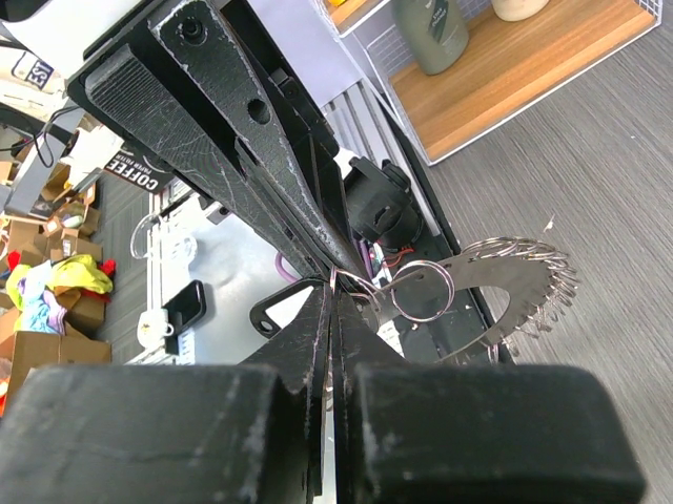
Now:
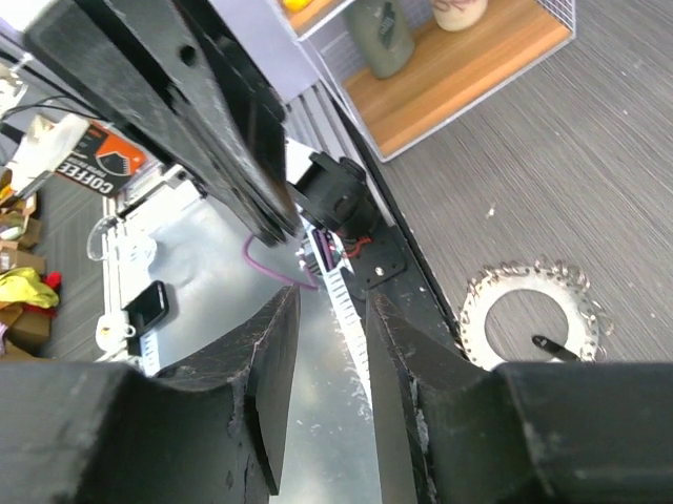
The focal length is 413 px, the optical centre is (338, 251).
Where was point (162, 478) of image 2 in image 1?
on the gripper
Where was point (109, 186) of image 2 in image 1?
[155, 183]
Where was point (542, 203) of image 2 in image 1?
[610, 217]
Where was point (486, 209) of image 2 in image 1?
[544, 221]
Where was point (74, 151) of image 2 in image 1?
[121, 149]
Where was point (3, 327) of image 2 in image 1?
[63, 310]
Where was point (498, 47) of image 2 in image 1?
[565, 38]
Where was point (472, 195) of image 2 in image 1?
[528, 205]
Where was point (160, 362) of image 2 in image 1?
[196, 362]
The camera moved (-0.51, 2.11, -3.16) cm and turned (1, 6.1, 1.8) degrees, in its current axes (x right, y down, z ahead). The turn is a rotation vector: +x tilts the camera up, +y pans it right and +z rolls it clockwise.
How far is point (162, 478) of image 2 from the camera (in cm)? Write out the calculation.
In image 1: it moves with the camera, so can't triangulate
Estimated depth ≈ 4.5 cm
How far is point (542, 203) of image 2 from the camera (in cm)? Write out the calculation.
In image 1: (610, 217)
Lens distortion: small
Without the rotation = (610, 217) rotated by (-1, -6.1, -1.8) degrees = (550, 219)
Disparity in y = 219 - 203 = 16 px
Pixels from centre = 219 - 251 = -32 px
Depth = (focal length · move down - pixels from centre · move ahead) / disparity = (413 · 2.11 - (-32) · (-3.16)) / 16 = (871.43 - 101.12) / 16 = 770.31 / 16 = 48.1 cm
